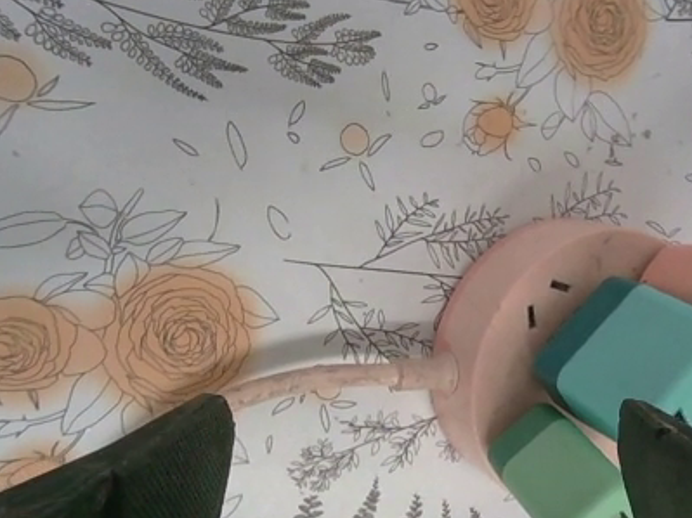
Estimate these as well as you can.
After a vertical flip (top swapped with bottom), which half of the image would the round pink socket at (x=540, y=272) be in, left or right?
(A) right (B) left
(A)

Moving the teal plug at (x=637, y=342) which way, right or left, would make it less off-centre in the picture?
(A) right (B) left
(B)

